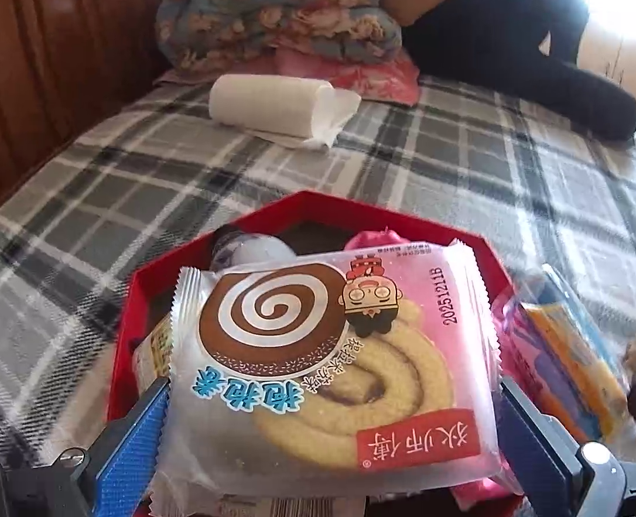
the spot at pixel <17, 358> camera range: 28.4 cm
the spot at pixel <54, 370> distance to camera: 28.1 cm
the spot at pixel <592, 100> / the spot at pixel <586, 236> distance: 36.4 cm
